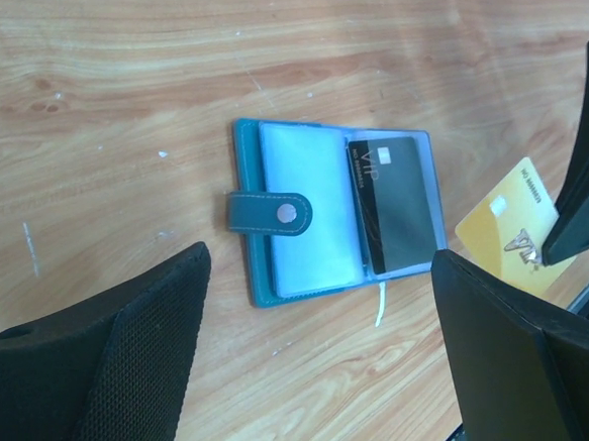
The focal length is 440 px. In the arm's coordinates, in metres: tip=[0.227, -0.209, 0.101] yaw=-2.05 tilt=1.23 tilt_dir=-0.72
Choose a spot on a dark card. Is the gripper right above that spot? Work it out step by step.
Dark card: at (393, 204)
Going straight down, the gripper lands at: (220, 278)
Gap right in the picture ≈ 0.106 m
Gap up in the picture ≈ 0.055 m
Picture right, in the arm's axes = (cos(yaw), sin(yaw)) = (cos(-2.05), sin(-2.05)) = (-0.461, -0.887)
Picture up, in the arm's axes = (-sin(yaw), cos(yaw)) = (0.887, -0.461)
Move = gap right · picture right + gap up · picture up = 0.106 · (-0.461, -0.887) + 0.055 · (0.887, -0.461) = (0.000, -0.119) m
New position = tip + move = (0.227, -0.209) + (0.000, -0.119) = (0.227, -0.328) m
Length of the move = √(0.000² + (-0.119)²) = 0.119 m
Lined up (within 0.02 m)? 0.119 ≥ 0.02, so no
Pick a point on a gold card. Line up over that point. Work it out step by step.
Gold card: at (503, 231)
Going straight down, the gripper lands at: (220, 278)
Gap right in the picture ≈ 0.116 m
Gap up in the picture ≈ 0.026 m
Picture right, in the arm's axes = (cos(yaw), sin(yaw)) = (cos(-2.05), sin(-2.05)) = (-0.461, -0.887)
Picture up, in the arm's axes = (-sin(yaw), cos(yaw)) = (0.887, -0.461)
Move = gap right · picture right + gap up · picture up = 0.116 · (-0.461, -0.887) + 0.026 · (0.887, -0.461) = (-0.030, -0.115) m
New position = tip + move = (0.227, -0.209) + (-0.030, -0.115) = (0.197, -0.324) m
Length of the move = √((-0.030)² + (-0.115)²) = 0.119 m
Lined up before moving (within 0.02 m)? 0.119 ≥ 0.02, so no
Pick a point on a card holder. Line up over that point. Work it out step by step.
Card holder: at (342, 231)
Going straight down, the gripper lands at: (220, 278)
Gap right in the picture ≈ 0.070 m
Gap up in the picture ≈ 0.033 m
Picture right, in the arm's axes = (cos(yaw), sin(yaw)) = (cos(-2.05), sin(-2.05)) = (-0.461, -0.887)
Picture up, in the arm's axes = (-sin(yaw), cos(yaw)) = (0.887, -0.461)
Move = gap right · picture right + gap up · picture up = 0.070 · (-0.461, -0.887) + 0.033 · (0.887, -0.461) = (-0.003, -0.077) m
New position = tip + move = (0.227, -0.209) + (-0.003, -0.077) = (0.224, -0.286) m
Length of the move = √((-0.003)² + (-0.077)²) = 0.077 m
Lined up before moving (within 0.02 m)? 0.077 ≥ 0.02, so no
